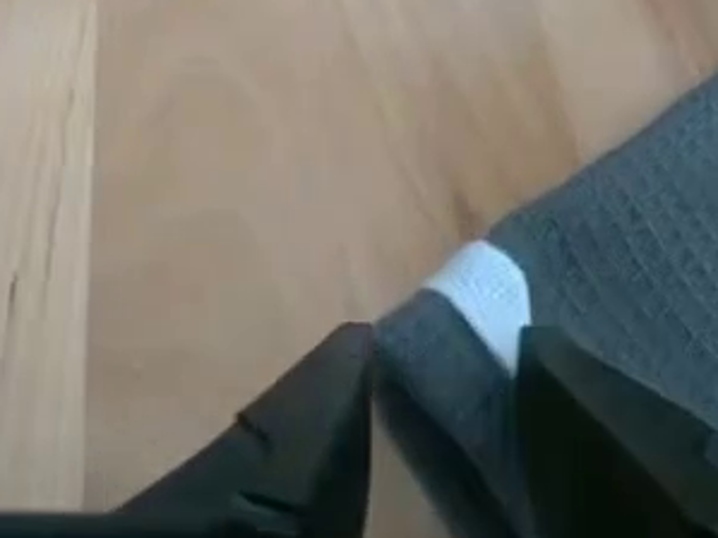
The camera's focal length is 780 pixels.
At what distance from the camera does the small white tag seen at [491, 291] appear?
121 millimetres.
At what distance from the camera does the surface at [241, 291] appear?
141 millimetres.
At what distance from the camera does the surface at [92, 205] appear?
149 millimetres.
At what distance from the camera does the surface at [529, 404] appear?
98 millimetres.
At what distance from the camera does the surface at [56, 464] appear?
131 millimetres.
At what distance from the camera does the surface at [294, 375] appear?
86 millimetres.
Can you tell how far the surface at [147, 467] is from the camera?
130 millimetres.
